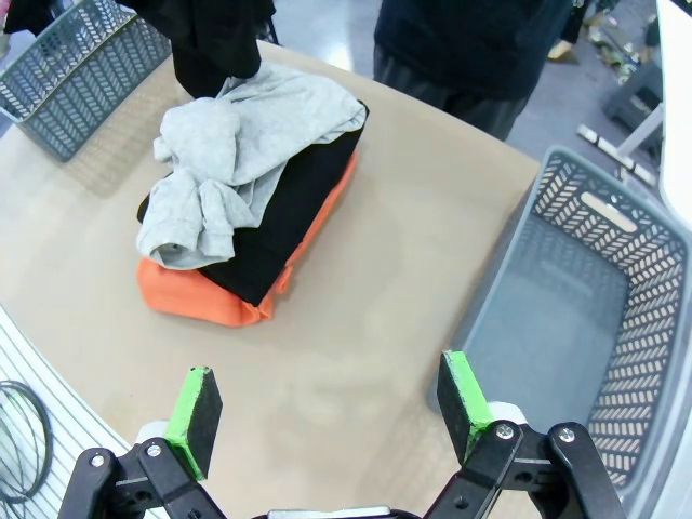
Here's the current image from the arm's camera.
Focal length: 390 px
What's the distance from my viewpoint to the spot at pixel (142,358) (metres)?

approx. 0.410 metres

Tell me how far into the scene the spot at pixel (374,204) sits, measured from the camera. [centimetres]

approx. 47.6 centimetres

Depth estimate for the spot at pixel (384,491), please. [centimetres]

approx. 36.8 centimetres

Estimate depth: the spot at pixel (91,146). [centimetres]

approx. 51.2 centimetres

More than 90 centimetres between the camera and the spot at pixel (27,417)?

nope

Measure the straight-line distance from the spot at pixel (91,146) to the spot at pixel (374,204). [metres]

approx. 0.456 metres

